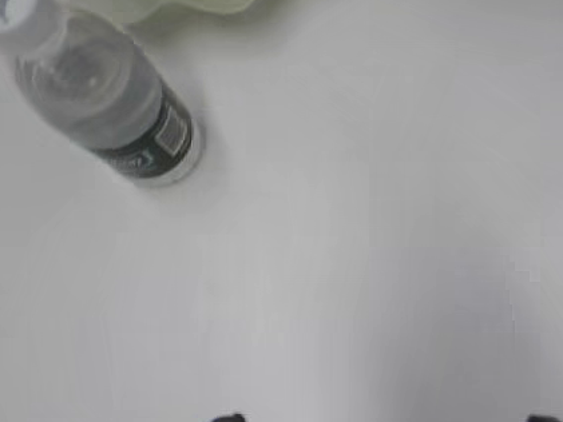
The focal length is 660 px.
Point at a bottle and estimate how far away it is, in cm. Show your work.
Location: (82, 74)
Edge pixels: (43, 118), (126, 35)
Size in pixels = √((126 - 43)² + (118 - 35)²) = 117 px
Physical size ≈ 5.6 cm
Distance from the camera = focal length × physical size / size in pixels = 660 × 5.6 / 117 = 31.6 cm
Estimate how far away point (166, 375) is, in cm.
40.2
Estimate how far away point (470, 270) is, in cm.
40.7
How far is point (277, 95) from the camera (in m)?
0.423
